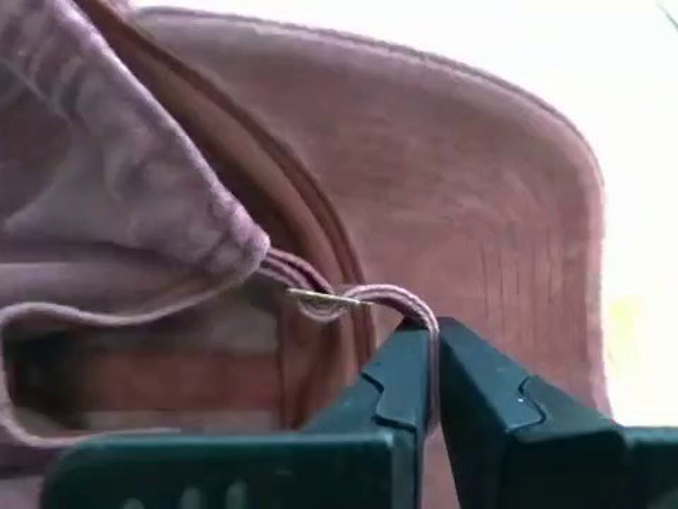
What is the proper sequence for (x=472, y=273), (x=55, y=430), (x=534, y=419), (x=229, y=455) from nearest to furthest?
(x=229, y=455) → (x=534, y=419) → (x=55, y=430) → (x=472, y=273)

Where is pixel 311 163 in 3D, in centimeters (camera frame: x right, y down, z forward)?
(-0.8, -2.7, 13.8)

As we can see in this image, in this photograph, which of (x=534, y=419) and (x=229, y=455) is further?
(x=534, y=419)

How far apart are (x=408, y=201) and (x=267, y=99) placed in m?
0.05

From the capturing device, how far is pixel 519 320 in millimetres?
139

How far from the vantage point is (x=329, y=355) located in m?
0.13

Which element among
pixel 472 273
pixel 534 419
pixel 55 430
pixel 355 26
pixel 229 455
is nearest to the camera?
pixel 229 455

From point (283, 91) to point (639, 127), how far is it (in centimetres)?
15.1

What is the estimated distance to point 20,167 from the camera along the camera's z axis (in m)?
0.13

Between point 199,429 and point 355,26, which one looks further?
point 355,26

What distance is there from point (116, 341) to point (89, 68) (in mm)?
68

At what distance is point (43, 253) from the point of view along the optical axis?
128 mm

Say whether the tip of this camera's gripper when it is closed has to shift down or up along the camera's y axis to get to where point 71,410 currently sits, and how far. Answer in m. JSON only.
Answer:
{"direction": "down", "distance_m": 0.021}

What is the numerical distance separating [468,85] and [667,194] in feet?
0.36

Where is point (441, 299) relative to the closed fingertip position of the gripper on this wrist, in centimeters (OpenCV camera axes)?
(0.9, -0.5, 3.5)

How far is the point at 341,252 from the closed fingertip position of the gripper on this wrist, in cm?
4.2

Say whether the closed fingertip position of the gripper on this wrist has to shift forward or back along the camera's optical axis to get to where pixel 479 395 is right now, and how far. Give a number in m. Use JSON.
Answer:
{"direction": "back", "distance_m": 0.039}

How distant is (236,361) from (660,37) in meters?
0.23

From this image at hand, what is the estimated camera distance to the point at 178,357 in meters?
0.13

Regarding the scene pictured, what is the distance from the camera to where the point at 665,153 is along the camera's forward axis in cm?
17.8

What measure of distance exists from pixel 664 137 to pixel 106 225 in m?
0.21

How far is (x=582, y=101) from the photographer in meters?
0.18

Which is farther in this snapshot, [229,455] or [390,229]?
[390,229]

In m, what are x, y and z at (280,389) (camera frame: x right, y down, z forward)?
(-0.016, 0.038, 0.131)

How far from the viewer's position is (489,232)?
14.1cm

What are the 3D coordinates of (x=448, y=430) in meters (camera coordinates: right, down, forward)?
(0.022, 0.035, 0.088)

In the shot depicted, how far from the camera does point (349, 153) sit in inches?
5.42
